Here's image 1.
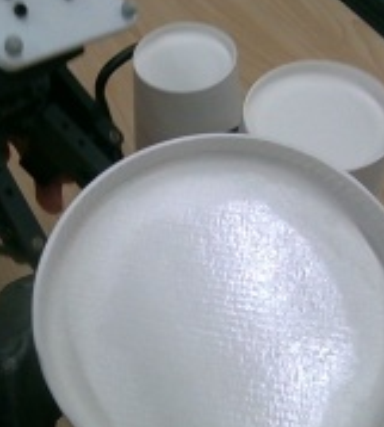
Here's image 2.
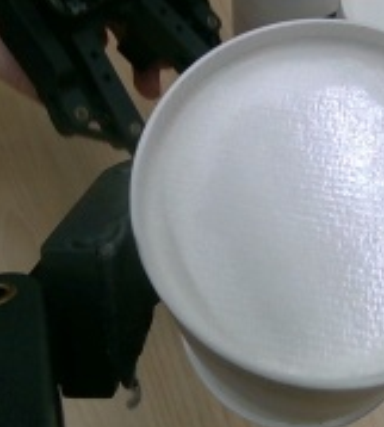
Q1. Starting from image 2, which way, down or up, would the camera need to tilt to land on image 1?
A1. Up

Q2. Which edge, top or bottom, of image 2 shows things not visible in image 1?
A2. Bottom

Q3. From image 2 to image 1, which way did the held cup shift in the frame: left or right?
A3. Left

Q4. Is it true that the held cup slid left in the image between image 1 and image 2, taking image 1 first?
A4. No

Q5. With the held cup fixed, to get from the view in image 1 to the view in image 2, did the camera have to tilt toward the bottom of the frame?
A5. Yes

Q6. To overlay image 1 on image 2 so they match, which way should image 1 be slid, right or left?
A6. Right

